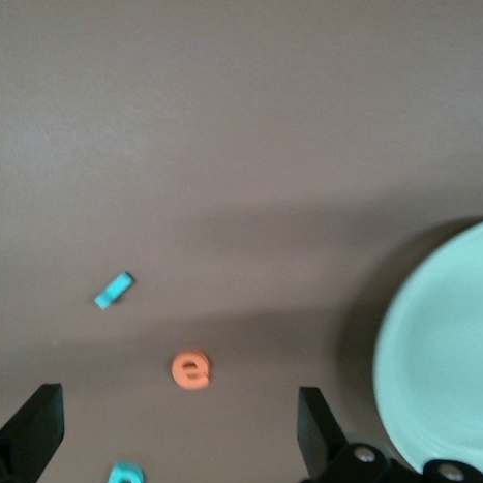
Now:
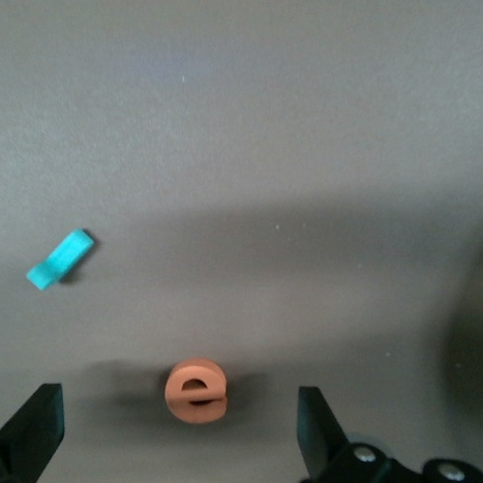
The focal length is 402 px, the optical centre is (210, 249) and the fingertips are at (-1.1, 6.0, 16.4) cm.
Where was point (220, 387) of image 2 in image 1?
[205, 368]
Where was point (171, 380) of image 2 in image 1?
[175, 362]
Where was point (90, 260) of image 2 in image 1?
[130, 290]
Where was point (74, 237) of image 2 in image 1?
[121, 277]
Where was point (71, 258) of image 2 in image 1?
[119, 289]
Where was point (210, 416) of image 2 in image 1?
[199, 385]
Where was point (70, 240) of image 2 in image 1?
[119, 279]
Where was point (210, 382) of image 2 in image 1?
[199, 364]
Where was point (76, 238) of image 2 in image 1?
[122, 278]
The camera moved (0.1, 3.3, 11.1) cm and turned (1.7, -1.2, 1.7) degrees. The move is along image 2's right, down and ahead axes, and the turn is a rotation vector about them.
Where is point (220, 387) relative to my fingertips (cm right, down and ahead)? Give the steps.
In image 1: (205, 368)
Lens distortion: small
Corrected for the turn = (205, 368) rotated by (-1.7, 1.2, -1.7) degrees = (217, 381)
Parallax in y = 381 - 387 = -6 px, too small to triangulate
Depth: about 16.3 cm
Right of the camera = (x - centre x) * depth / focal length = (220 - 210) * 16.3 / 402 = 0.4 cm
Down from the camera = (y - centre y) * depth / focal length = (387 - 249) * 16.3 / 402 = 5.6 cm
Offset = (right, down, depth) - fingertips = (0.4, 5.6, 16.3) - (-1.1, 6.0, 16.4) = (1.5, -0.4, -0.1) cm
Between the fingers? yes
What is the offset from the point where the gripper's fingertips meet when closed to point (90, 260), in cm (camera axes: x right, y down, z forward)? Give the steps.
In image 1: (130, 290)
Lens distortion: small
Corrected for the turn = (130, 290) rotated by (-1.7, 1.2, -1.7) degrees = (140, 304)
Parallax in x = 140 - 90 = 50 px
Pixels from centre = 140 - 210 = -70 px
Depth = (focal length * move right - pixels from centre * move ahead) / parallax = (402 * 0.1 - (-70) * 11.1) / 50 = (40.2 - (-777)) / 50 = 817.2 / 50 = 16.3 cm
Right of the camera = (x - centre x) * depth / focal length = (90 - 210) * 16.3 / 402 = -4.9 cm
Down from the camera = (y - centre y) * depth / focal length = (260 - 249) * 16.3 / 402 = 0.4 cm
Offset = (right, down, depth) - fingertips = (-4.9, 0.4, 16.3) - (-1.1, 6.0, 16.4) = (-3.8, -5.6, -0.1) cm
Between the fingers? no
